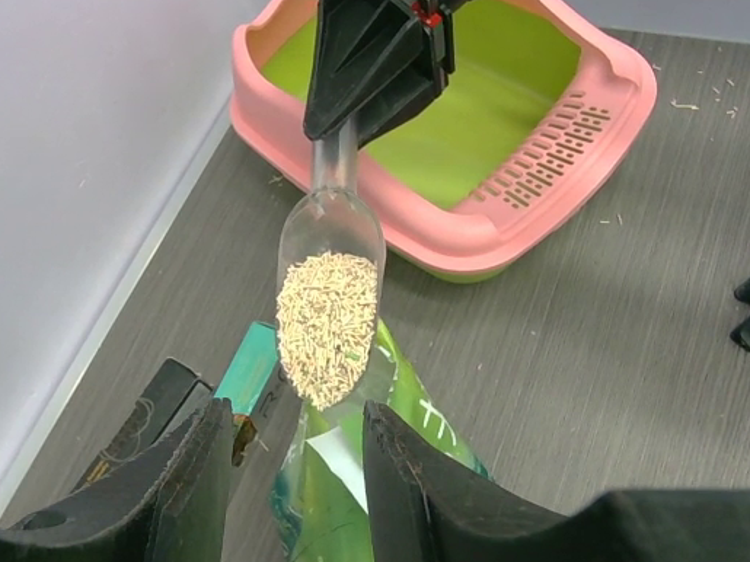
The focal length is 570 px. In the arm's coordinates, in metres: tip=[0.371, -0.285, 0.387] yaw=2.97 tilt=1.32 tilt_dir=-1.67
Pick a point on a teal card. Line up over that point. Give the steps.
Teal card: pixel (241, 370)
Going straight down, the gripper lands at: (419, 546)
Offset right in the image ≈ -0.144 m
Offset up in the image ≈ 0.150 m
Image right, in the arm's axes = (cos(yaw), sin(yaw)) = (cos(2.97), sin(2.97)) = (-0.985, 0.171)
Image up, in the arm's axes = (-sin(yaw), cos(yaw)) = (-0.171, -0.985)
Move = offset right × image right + offset up × image up = -0.144 × (-0.985, 0.171) + 0.150 × (-0.171, -0.985) = (0.116, -0.172) m
New position = tip + move = (0.371, -0.285) + (0.116, -0.172) = (0.487, -0.457) m
Distance to move = √(0.116² + (-0.172)²) = 0.207 m
Already lined up (within 0.02 m)? 0.207 ≥ 0.02, so no
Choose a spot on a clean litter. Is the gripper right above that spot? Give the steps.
Clean litter: pixel (326, 323)
Going straight down, the gripper lands at: (419, 546)
Offset right in the image ≈ -0.021 m
Offset up in the image ≈ 0.090 m
Image right, in the arm's axes = (cos(yaw), sin(yaw)) = (cos(2.97), sin(2.97)) = (-0.985, 0.171)
Image up, in the arm's axes = (-sin(yaw), cos(yaw)) = (-0.171, -0.985)
Move = offset right × image right + offset up × image up = -0.021 × (-0.985, 0.171) + 0.090 × (-0.171, -0.985) = (0.005, -0.092) m
New position = tip + move = (0.371, -0.285) + (0.005, -0.092) = (0.376, -0.377) m
Distance to move = √(0.005² + (-0.092)²) = 0.092 m
Lined up (within 0.02 m)? 0.092 ≥ 0.02, so no
